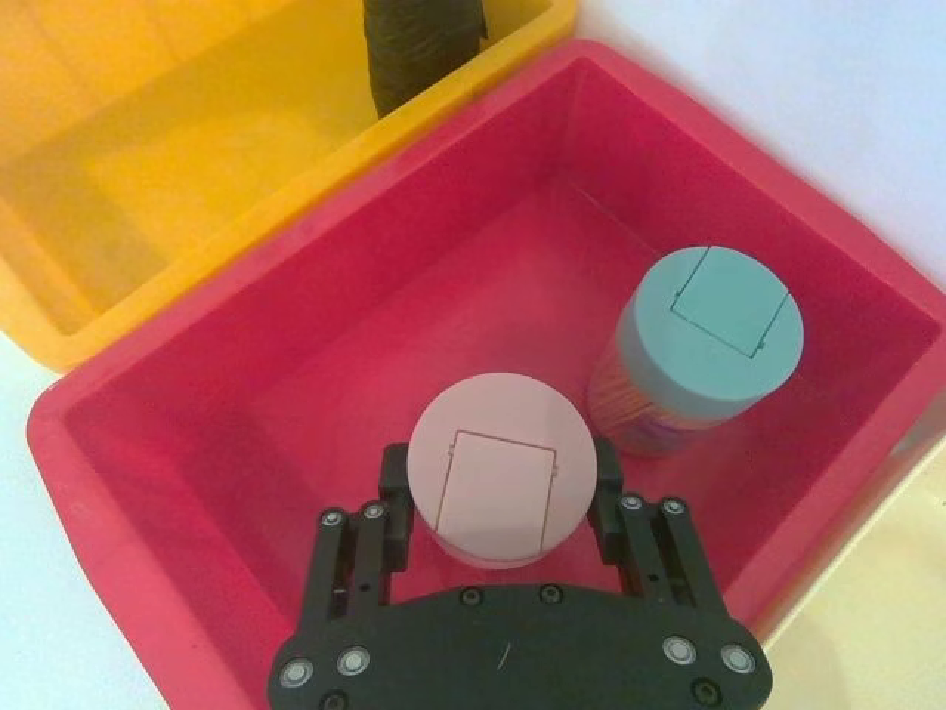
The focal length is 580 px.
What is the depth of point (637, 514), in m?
0.14
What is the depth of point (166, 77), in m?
0.30
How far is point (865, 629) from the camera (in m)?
0.21
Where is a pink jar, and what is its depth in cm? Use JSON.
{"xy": [501, 477], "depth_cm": 14.9}
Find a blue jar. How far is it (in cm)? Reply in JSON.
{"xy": [708, 348], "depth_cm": 16.2}
